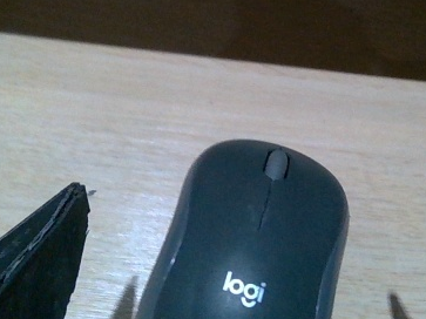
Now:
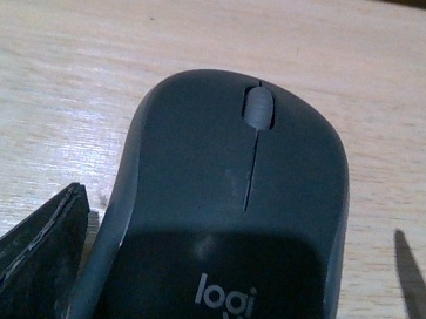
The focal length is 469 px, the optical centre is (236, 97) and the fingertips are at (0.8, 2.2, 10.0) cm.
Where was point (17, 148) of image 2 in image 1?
[119, 198]
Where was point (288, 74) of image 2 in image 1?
[316, 139]
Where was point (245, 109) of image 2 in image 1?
[266, 166]
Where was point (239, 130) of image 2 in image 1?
[260, 180]
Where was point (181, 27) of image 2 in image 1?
[234, 109]
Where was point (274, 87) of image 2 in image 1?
[289, 150]
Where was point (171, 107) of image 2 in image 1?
[213, 165]
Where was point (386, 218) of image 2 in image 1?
[401, 250]
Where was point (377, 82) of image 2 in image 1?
[391, 142]
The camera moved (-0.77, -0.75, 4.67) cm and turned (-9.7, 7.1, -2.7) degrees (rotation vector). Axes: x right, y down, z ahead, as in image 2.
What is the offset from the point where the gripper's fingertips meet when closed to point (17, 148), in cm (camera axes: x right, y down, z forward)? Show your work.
In image 1: (119, 198)
Lens distortion: small
Corrected for the turn = (119, 198) rotated by (9.7, -7.1, 2.7) degrees = (55, 112)
Disparity in x = 55 - 17 = 38 px
Pixels from centre = 55 - 236 = -181 px
Depth = (focal length * move right - pixels from centre * move ahead) / disparity = (469 * (-0.77) - (-181) * 4.67) / 38 = (-361.13 - (-845.27)) / 38 = 484.14 / 38 = 12.7 cm
Right of the camera = (x - centre x) * depth / focal length = (17 - 236) * 12.7 / 469 = -5.9 cm
Down from the camera = (y - centre y) * depth / focal length = (148 - 97) * 12.7 / 469 = 1.4 cm
Offset = (right, down, depth) - fingertips = (-5.9, 1.4, 12.7) - (0.8, 2.2, 10.0) = (-6.7, -0.8, 2.7) cm
Would closing now pinch that exact spot? no
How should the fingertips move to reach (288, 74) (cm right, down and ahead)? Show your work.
In image 1: (316, 139)
Lens distortion: small
Corrected for the turn = (316, 139) rotated by (9.7, -7.1, 2.7) degrees = (257, 62)
Disparity in x = 257 - 288 = -31 px
Pixels from centre = 257 - 236 = 21 px
Depth = (focal length * move right - pixels from centre * move ahead) / disparity = (469 * (-0.77) - 21 * 4.67) / (-31) = (-361.13 - 98.07) / (-31) = -459.2 / (-31) = 14.8 cm
Right of the camera = (x - centre x) * depth / focal length = (288 - 236) * 14.8 / 469 = 1.6 cm
Down from the camera = (y - centre y) * depth / focal length = (74 - 97) * 14.8 / 469 = -0.7 cm
Offset = (right, down, depth) - fingertips = (1.6, -0.7, 14.8) - (0.8, 2.2, 10.0) = (0.8, -2.9, 4.8) cm
Would closing now pinch that exact spot? no
